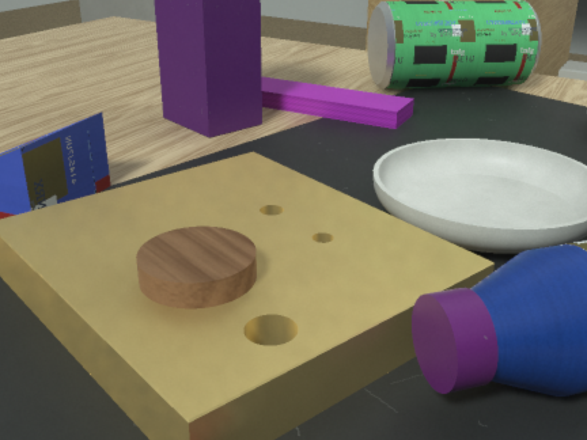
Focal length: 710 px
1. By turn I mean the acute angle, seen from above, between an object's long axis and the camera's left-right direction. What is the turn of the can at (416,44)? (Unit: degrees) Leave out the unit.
9
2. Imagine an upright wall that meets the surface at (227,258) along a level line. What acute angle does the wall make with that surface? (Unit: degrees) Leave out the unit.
90
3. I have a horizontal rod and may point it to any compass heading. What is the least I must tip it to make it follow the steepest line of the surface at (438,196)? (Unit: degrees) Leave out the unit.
0
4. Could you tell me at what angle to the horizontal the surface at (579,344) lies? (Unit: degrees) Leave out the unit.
74
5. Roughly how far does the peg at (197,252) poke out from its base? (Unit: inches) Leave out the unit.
0.4
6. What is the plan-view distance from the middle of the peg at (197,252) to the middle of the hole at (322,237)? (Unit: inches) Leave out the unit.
2.1
